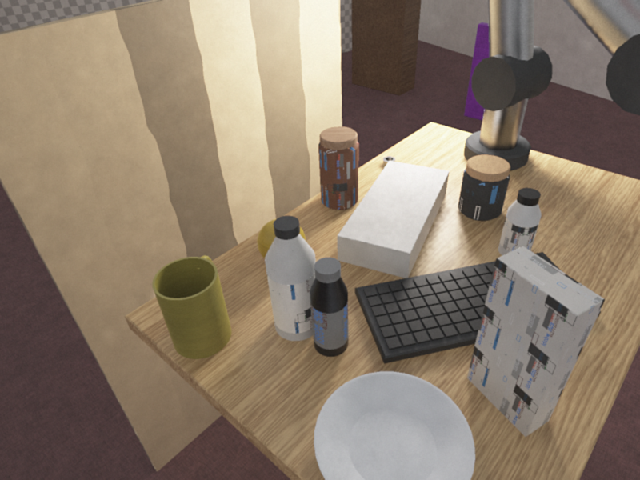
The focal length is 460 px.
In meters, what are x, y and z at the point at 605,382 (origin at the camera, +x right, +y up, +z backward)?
(0.334, -0.167, -0.543)

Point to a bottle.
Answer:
(329,308)

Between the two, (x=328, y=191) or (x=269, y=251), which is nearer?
(x=269, y=251)

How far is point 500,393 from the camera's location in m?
0.51

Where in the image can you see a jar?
(484, 187)

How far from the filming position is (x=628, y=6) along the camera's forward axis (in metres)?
0.58

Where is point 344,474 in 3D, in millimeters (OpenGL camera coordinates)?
(24, -234, -462)

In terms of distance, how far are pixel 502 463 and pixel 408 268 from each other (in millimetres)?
287

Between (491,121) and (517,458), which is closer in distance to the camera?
(517,458)

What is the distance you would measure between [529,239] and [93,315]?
2.790 feet

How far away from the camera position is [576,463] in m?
0.47

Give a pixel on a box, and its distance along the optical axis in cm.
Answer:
(530,337), 43.7 cm

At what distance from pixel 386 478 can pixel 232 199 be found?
81.0 centimetres

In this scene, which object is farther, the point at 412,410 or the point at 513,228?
the point at 513,228

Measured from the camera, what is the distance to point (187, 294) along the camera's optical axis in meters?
0.62

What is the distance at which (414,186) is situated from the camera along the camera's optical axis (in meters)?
0.81

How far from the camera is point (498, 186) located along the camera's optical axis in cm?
75.6

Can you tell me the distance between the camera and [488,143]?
937mm

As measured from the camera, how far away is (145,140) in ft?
2.97

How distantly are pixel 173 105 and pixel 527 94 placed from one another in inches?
26.73
